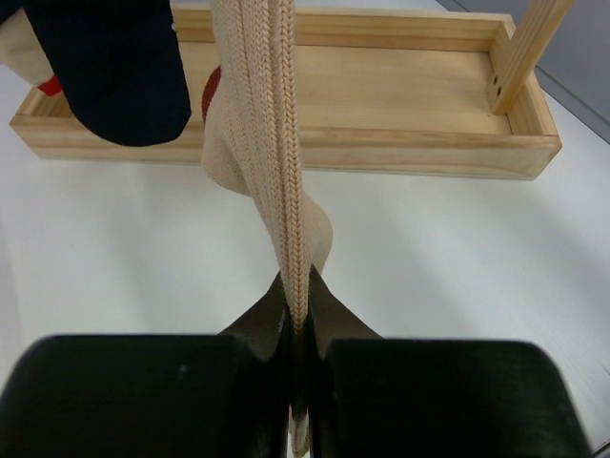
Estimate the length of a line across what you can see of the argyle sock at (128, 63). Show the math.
True span ≈ 7.7 cm
Endpoints: (58, 78), (178, 53)
Span in the image = √((178 - 58)² + (78 - 53)²) = 123 px
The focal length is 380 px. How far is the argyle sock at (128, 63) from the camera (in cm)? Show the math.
Distance = focal length · true span / span in the image = 380 · 7.7 / 123 = 23.8 cm
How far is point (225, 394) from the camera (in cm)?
3.6
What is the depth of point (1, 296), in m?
0.341
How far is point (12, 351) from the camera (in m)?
0.316
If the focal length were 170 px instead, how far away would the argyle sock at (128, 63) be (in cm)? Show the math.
Distance = focal length · true span / span in the image = 170 · 7.7 / 123 = 10.6 cm
